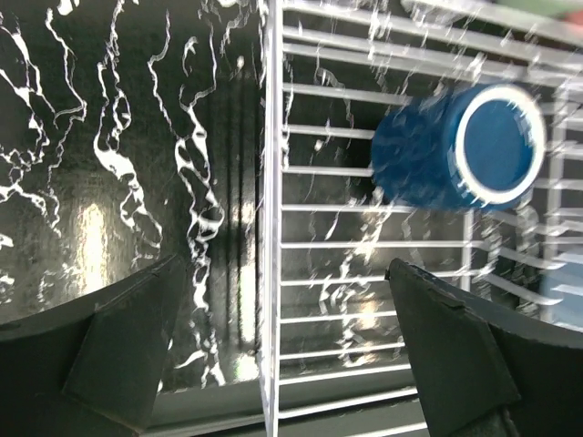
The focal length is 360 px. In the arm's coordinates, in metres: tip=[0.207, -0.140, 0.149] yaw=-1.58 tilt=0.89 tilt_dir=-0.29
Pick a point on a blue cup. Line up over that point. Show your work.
Blue cup: at (458, 149)
Spot straight below the gripper: (232, 242)
Gap right in the picture: about 0.115 m
Gap up in the picture: about 0.062 m
Picture right, in the arm's axes = (cos(yaw), sin(yaw)) = (cos(-1.58), sin(-1.58)) = (-0.009, -1.000)
Picture up, in the arm's axes = (-sin(yaw), cos(yaw)) = (1.000, -0.009)
Move = gap right * picture right + gap up * picture up = 0.115 * (-0.009, -1.000) + 0.062 * (1.000, -0.009) = (0.061, -0.116) m
Goal = tip + move = (0.207, -0.140) + (0.061, -0.116) = (0.268, -0.256) m
Length of the move = sqrt(0.061^2 + (-0.116)^2) = 0.131 m
Lined up already (within 0.02 m)? 0.131 >= 0.02, so no
